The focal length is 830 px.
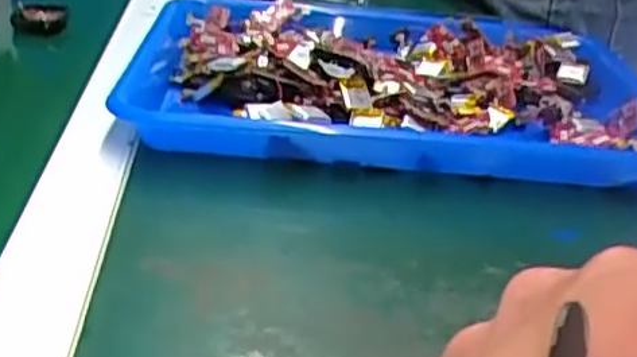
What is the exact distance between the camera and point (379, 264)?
37.1 centimetres

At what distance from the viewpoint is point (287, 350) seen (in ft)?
1.007

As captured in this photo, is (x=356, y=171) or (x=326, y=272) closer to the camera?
(x=326, y=272)

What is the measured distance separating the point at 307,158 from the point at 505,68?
0.195 metres

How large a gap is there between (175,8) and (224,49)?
8.6 centimetres

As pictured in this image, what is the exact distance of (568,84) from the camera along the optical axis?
21.82 inches

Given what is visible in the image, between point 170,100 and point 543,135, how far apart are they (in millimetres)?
232

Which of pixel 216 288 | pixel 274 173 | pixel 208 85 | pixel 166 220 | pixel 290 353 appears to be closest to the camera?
pixel 290 353

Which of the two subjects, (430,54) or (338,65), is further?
(430,54)

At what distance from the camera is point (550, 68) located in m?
0.580

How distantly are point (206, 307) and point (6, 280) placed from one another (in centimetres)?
8.3

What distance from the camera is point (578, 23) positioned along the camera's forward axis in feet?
2.450

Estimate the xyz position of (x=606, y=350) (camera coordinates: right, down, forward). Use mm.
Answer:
(49, 29, 139)

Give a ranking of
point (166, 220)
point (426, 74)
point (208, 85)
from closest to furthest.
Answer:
point (166, 220)
point (208, 85)
point (426, 74)

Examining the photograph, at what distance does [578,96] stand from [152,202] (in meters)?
0.308

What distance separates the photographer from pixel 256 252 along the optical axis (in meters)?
0.367

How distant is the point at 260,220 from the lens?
0.395m

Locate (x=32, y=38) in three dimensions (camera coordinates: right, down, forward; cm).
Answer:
(-21.5, -10.5, 62.8)

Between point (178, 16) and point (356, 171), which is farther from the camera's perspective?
point (178, 16)

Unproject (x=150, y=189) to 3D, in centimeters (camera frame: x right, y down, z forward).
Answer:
(-8.5, 0.5, 41.8)

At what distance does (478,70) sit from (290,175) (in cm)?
18.6

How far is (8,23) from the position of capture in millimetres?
621

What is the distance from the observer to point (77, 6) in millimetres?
744
